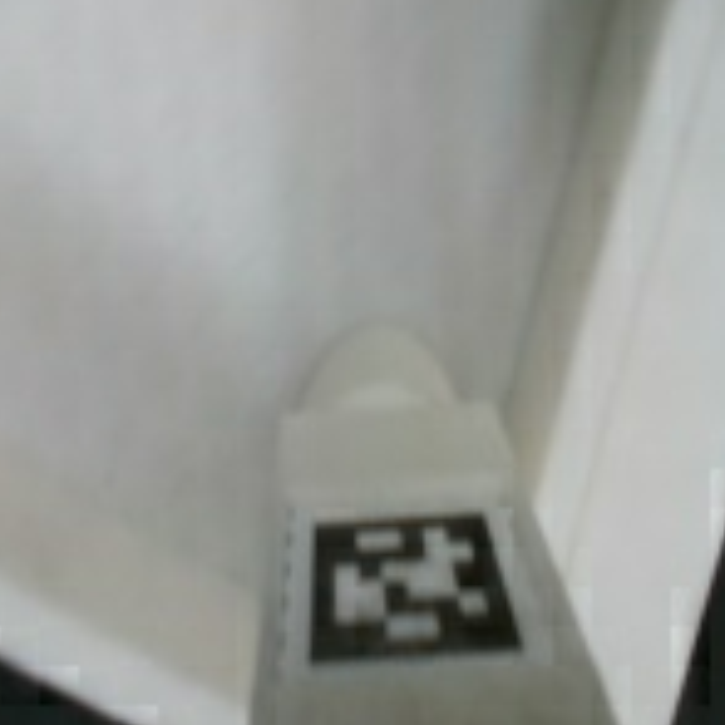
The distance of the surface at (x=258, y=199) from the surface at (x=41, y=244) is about 3.8 cm.
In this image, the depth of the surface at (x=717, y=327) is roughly 11.4 cm.
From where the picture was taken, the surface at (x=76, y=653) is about 12.8 cm away.
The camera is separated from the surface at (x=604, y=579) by 11.9 cm.
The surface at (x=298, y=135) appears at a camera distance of 13.5 cm.
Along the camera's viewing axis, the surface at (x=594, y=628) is 11.9 cm out.
